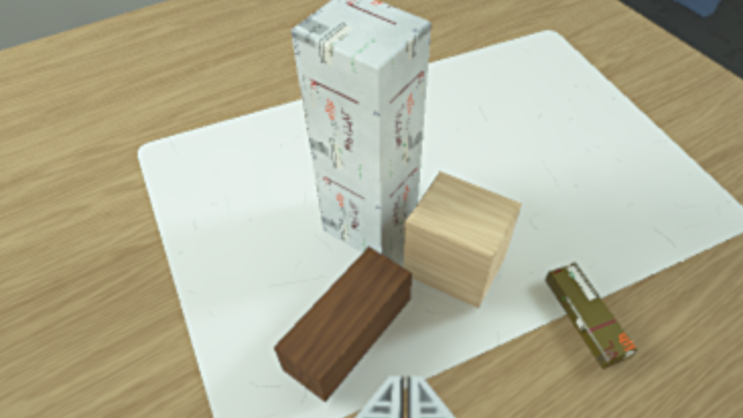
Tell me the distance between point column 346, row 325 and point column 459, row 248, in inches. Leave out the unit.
2.7
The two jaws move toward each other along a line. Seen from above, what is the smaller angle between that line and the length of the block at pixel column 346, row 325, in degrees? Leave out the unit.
55
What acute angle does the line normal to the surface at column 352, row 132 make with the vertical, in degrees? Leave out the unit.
90
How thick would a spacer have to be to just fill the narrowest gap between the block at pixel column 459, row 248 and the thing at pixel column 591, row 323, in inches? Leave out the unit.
1.0
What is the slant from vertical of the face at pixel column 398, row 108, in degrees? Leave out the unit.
0
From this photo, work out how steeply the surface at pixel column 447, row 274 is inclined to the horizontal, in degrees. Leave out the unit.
90
